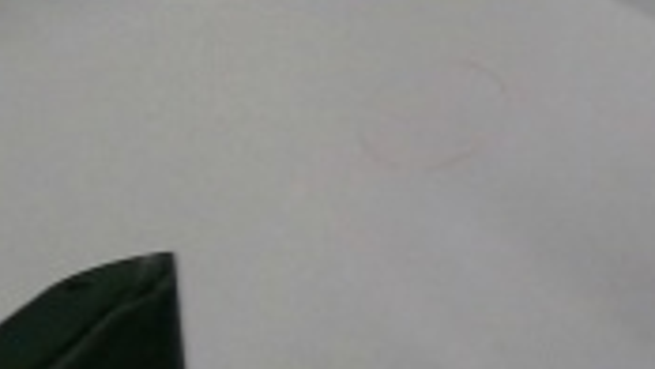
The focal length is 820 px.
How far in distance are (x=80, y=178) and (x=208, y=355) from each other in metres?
0.076

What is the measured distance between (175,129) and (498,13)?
0.095 metres

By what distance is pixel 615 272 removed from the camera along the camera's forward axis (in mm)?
161

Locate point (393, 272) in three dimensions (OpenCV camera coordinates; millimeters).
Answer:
(15, 19, 180)

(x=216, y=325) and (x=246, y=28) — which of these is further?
(x=246, y=28)

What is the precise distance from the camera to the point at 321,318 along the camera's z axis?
0.585ft

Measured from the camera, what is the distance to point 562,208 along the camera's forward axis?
0.176m

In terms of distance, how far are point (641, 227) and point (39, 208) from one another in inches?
6.09

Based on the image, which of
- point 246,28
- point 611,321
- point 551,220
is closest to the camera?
point 611,321

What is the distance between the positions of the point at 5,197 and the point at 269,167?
75 mm

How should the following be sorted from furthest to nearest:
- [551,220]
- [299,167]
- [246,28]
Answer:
[246,28] → [299,167] → [551,220]

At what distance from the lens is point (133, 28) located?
0.276 m

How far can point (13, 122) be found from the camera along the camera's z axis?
0.261 meters

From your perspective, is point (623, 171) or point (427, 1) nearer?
point (623, 171)

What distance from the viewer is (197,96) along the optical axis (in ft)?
0.798

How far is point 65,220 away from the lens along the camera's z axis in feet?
0.738

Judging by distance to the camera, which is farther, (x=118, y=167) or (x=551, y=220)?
(x=118, y=167)

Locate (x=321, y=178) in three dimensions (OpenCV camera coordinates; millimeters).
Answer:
(-1, -1, 206)

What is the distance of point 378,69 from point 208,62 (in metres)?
0.054

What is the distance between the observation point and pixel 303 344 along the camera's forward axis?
6.90 inches

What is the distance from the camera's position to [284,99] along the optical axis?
231 millimetres

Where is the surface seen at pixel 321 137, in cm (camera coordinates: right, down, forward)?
(-0.1, -1.2, 21.6)

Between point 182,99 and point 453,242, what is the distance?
10.0cm
